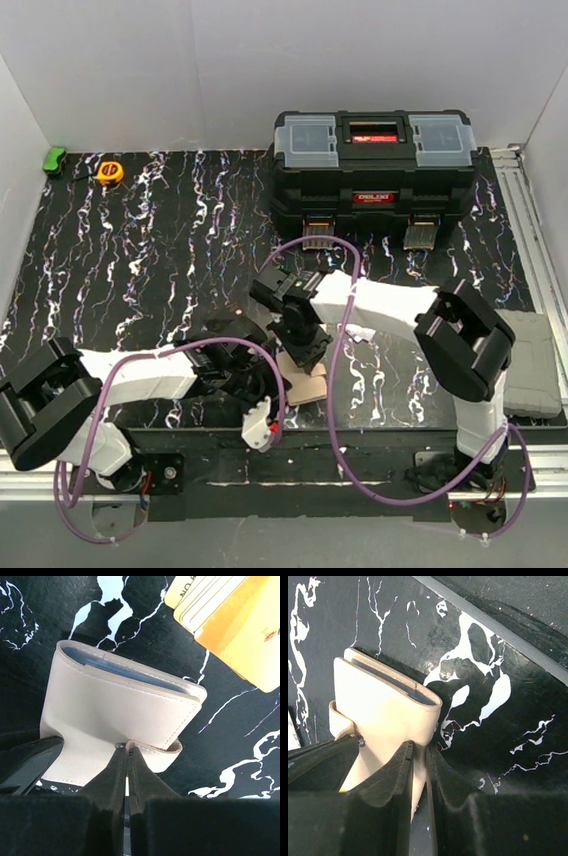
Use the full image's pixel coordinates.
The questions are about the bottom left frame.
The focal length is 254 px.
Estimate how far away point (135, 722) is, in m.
0.138
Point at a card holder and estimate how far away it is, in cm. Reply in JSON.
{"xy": [116, 701], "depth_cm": 12.8}
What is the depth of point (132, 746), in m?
0.142
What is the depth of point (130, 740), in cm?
14.9
